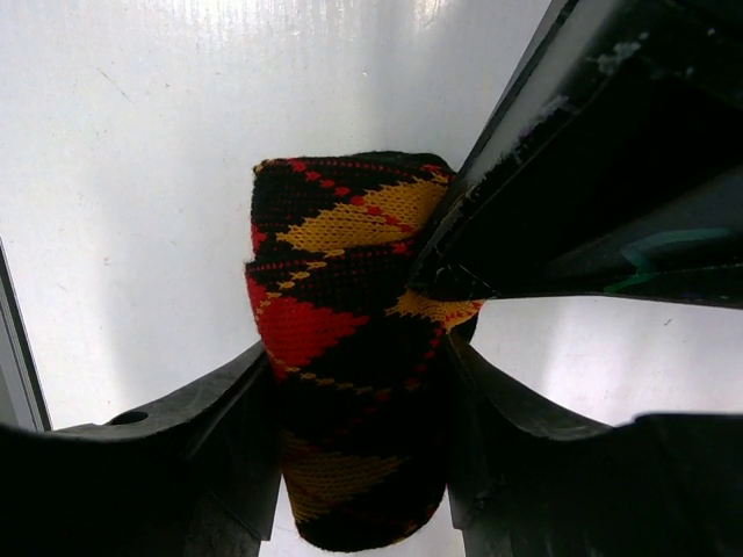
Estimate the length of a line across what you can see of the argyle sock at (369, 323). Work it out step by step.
Physical span ≈ 9.3 cm
Edge pixels: (338, 157), (409, 535)
Apparent span = √((409 - 338)² + (535 - 157)²) = 385 px
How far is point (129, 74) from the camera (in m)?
0.118
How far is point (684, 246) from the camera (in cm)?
7.9
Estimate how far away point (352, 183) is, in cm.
9.9
